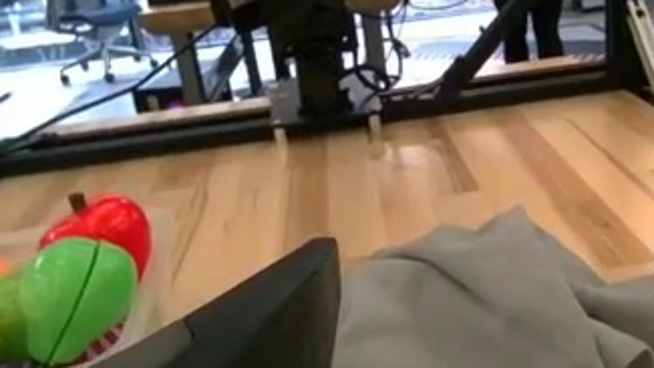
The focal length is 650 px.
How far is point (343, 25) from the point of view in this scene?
2.300 ft

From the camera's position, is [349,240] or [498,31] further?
[498,31]

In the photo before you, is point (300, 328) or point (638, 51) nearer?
point (300, 328)

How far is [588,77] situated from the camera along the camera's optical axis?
0.75 meters

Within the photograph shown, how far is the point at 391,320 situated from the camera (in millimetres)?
327

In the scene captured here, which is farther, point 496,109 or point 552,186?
point 496,109

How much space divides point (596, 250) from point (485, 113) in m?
0.32

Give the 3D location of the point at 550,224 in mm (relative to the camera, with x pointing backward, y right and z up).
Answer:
(-474, 168, -31)

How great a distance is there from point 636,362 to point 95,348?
260 millimetres

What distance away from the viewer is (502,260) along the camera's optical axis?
32.3 centimetres

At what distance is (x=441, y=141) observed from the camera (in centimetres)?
65.8

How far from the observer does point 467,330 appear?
316mm

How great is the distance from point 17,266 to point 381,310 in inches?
8.81

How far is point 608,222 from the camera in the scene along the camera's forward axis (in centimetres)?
45.9

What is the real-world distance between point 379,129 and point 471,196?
0.20 m

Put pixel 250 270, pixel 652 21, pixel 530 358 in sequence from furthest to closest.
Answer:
pixel 652 21
pixel 250 270
pixel 530 358

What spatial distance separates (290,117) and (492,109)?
0.744 feet

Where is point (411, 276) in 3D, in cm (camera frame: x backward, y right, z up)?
(-35.5, 4.7, -5.0)

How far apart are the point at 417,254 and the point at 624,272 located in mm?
147

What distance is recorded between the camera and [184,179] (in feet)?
2.19

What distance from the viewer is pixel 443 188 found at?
1.833 ft

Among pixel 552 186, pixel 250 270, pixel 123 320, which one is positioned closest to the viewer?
pixel 123 320

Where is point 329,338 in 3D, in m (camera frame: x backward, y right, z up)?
(-0.100, 0.001, -0.023)
